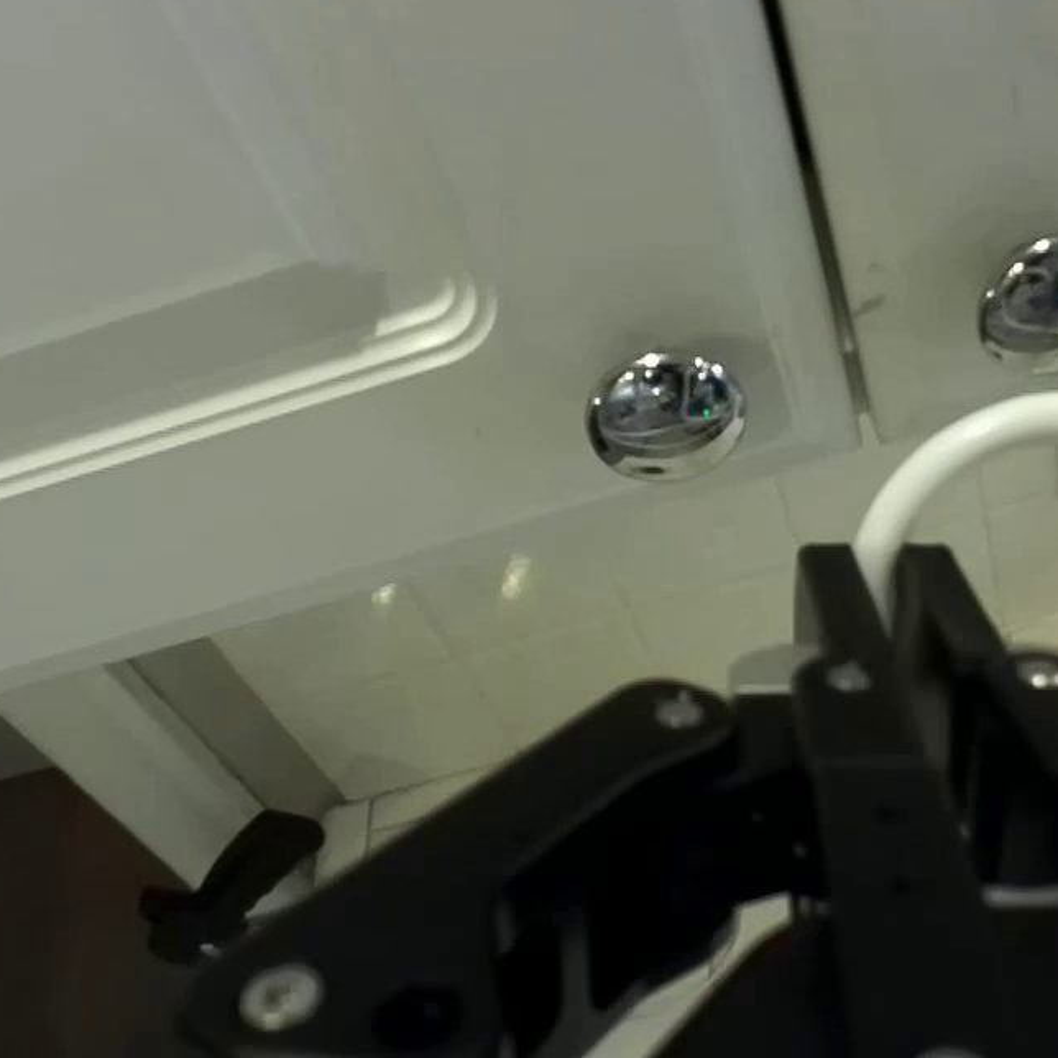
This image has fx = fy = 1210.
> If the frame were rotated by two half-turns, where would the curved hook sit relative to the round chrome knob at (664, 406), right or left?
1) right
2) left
1
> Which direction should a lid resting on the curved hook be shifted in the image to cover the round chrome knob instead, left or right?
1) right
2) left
2
